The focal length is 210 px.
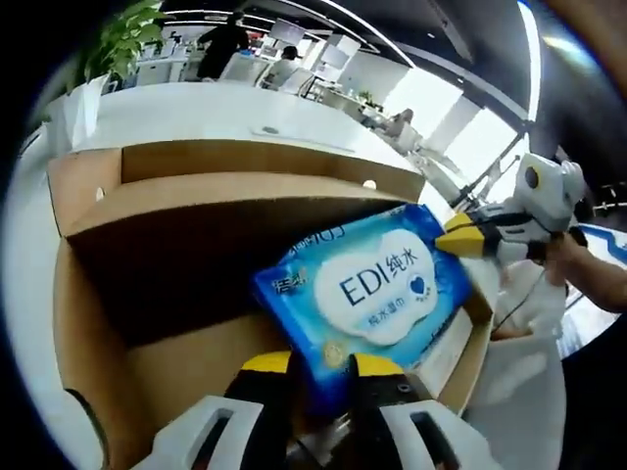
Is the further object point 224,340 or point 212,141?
point 212,141

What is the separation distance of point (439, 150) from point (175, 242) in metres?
4.719

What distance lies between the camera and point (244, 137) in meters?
0.313

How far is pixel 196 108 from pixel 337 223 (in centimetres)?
48.1

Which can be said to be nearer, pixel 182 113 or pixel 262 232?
pixel 262 232

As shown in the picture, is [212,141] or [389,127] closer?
[212,141]

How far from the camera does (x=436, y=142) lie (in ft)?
11.183

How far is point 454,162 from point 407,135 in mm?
1828

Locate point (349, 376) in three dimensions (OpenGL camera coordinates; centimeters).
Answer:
(1.4, -6.7, -10.4)

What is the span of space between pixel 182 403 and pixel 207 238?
110mm

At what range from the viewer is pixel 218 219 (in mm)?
92

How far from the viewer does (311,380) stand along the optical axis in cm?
10.4

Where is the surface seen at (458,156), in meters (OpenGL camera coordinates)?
(2.689, 2.044, -3.172)

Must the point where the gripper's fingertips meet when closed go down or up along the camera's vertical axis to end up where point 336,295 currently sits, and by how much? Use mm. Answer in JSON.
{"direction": "up", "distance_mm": 27}

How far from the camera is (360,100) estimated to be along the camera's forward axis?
3098 mm

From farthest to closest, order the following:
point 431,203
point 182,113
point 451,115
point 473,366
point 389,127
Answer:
point 451,115 → point 389,127 → point 431,203 → point 182,113 → point 473,366

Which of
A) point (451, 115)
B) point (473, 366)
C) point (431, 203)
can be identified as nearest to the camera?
point (473, 366)

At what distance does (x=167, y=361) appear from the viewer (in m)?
0.096

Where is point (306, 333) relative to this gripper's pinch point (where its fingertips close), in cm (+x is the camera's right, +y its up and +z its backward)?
(-0.8, 0.8, 1.5)

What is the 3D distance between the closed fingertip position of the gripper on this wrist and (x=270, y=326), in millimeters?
48

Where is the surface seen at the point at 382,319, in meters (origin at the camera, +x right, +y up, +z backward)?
(0.039, -0.042, -0.131)

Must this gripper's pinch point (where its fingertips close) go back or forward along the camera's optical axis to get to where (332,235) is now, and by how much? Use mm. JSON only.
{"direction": "forward", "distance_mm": 21}

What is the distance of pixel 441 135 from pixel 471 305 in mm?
4652

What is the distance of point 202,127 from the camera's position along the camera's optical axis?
27.9 centimetres

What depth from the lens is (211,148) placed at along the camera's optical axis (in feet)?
0.590

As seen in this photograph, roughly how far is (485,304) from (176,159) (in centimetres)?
36.0

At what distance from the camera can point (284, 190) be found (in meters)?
0.124
